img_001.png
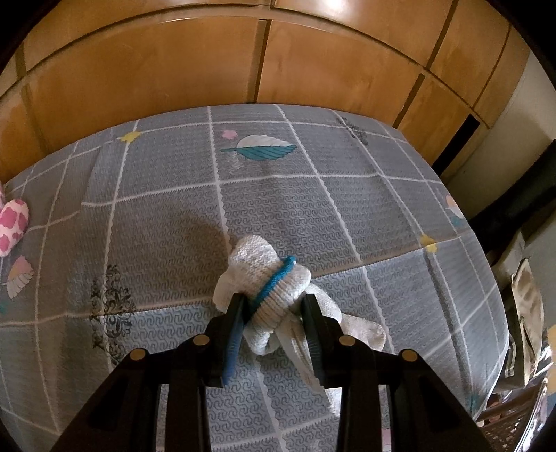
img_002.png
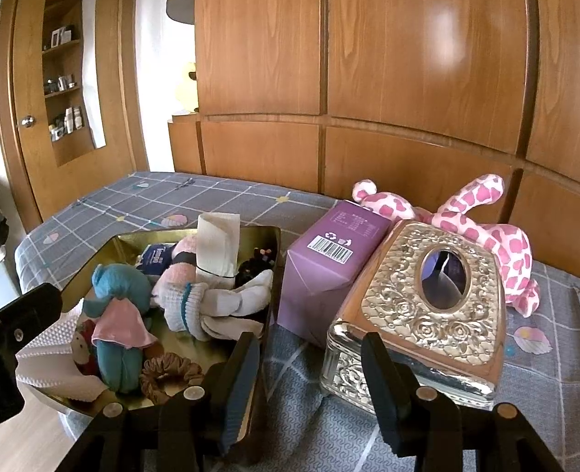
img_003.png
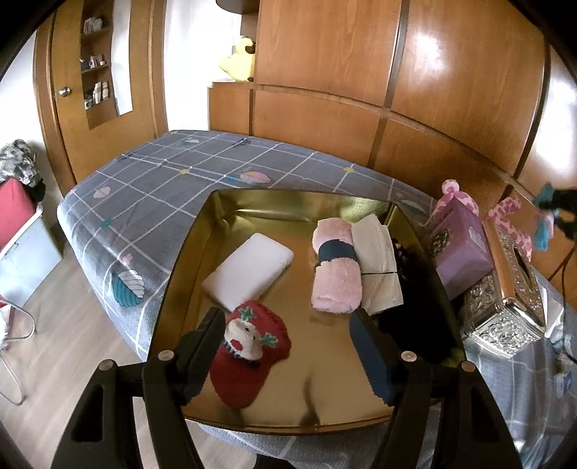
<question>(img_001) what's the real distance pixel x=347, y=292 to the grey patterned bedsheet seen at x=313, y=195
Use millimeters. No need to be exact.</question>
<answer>100</answer>
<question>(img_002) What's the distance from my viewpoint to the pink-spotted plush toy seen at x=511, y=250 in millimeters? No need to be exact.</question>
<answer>230</answer>
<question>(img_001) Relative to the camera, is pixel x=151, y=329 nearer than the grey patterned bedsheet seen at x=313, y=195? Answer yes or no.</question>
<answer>yes</answer>
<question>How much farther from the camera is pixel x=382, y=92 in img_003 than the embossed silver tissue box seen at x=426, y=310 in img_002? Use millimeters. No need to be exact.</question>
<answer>228</answer>
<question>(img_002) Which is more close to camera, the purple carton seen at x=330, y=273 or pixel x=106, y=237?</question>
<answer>purple carton seen at x=330, y=273</answer>
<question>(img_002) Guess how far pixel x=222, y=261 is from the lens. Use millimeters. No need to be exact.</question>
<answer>296</answer>
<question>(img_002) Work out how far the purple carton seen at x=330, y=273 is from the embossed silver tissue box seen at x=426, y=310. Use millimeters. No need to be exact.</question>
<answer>81</answer>
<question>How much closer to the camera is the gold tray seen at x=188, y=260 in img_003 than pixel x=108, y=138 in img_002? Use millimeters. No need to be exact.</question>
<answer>1380</answer>
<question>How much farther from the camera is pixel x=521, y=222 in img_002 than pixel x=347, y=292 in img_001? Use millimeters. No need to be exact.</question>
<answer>236</answer>
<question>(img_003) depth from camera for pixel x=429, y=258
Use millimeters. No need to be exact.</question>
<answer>230</answer>
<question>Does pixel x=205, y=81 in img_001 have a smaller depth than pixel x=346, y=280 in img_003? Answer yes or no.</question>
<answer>no</answer>
